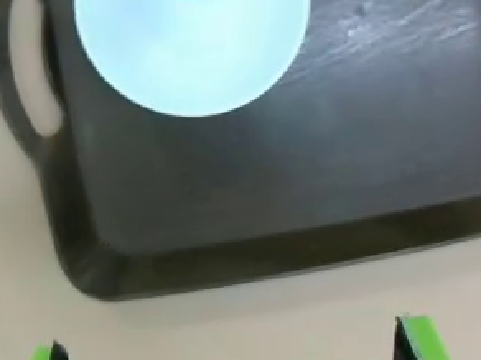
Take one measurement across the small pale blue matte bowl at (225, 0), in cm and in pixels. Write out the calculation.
Actual size ≈ 12.6 cm
Edge pixels: (74, 0), (308, 0)
Apparent size = 308 − 74 = 234 px
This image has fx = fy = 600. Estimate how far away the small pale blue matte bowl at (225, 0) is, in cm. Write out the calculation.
Distance = focal length × actual size / apparent size = 600 × 12.6 / 234 = 32.3 cm
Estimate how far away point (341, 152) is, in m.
0.365
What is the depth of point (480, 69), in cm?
37.2
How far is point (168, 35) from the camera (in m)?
0.321
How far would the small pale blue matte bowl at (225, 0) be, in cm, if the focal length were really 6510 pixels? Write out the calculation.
Distance = focal length × actual size / apparent size = 6510 × 12.6 / 234 = 350.5 cm
